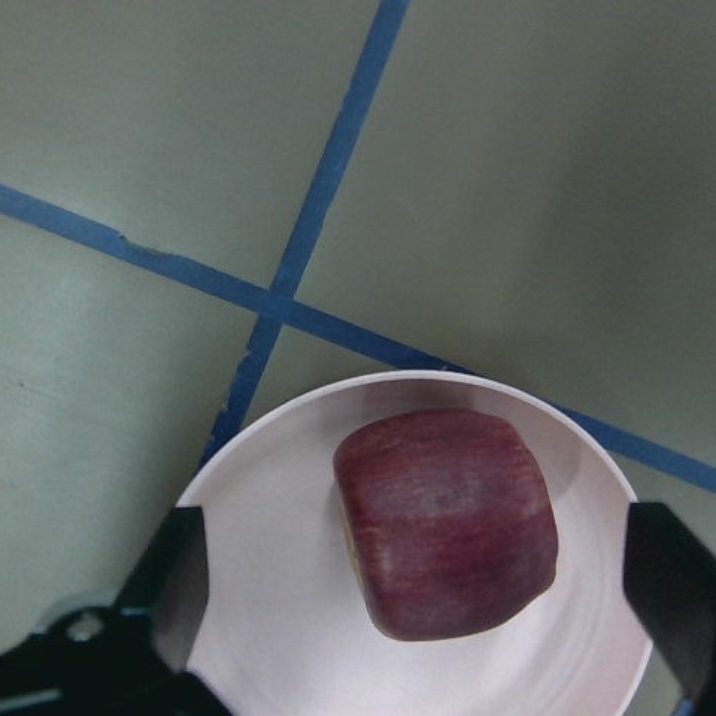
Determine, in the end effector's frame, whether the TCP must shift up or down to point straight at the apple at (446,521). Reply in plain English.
For pointing at the apple at (446,521), the required vertical shift in the gripper frame is down.

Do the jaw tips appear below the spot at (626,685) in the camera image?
No.

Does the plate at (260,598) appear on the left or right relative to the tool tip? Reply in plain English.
Measured against the claw, the plate at (260,598) lies left.

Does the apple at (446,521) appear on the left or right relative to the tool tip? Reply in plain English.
Measured against the claw, the apple at (446,521) lies right.

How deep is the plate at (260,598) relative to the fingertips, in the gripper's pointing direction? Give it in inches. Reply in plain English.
Looking down the gripper's axis, the fingertips are behind the plate at (260,598) by 4.1in.

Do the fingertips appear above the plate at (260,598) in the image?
Yes.

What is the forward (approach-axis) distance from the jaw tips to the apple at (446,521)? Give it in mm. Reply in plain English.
Only counting the approach direction, the apple at (446,521) is forward of the fingertip plane by 45mm.

